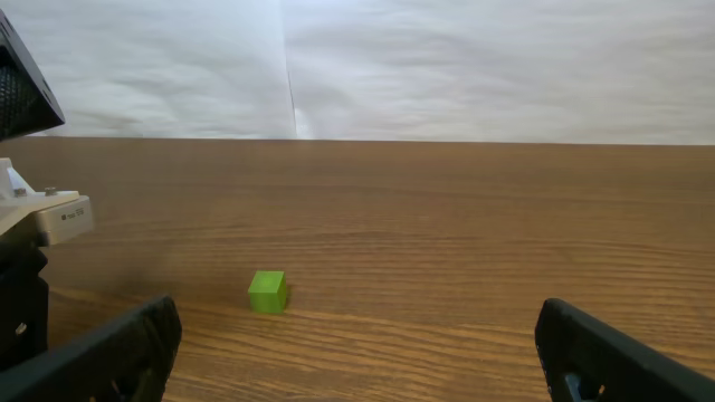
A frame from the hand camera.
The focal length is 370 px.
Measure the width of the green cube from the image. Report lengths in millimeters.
33

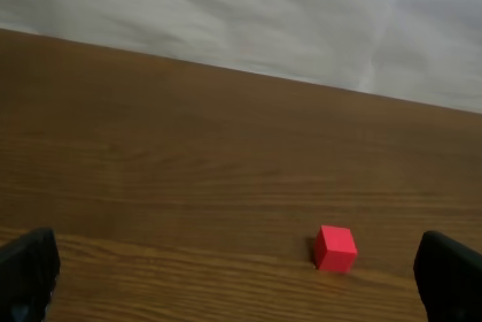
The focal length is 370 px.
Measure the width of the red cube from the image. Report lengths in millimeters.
34

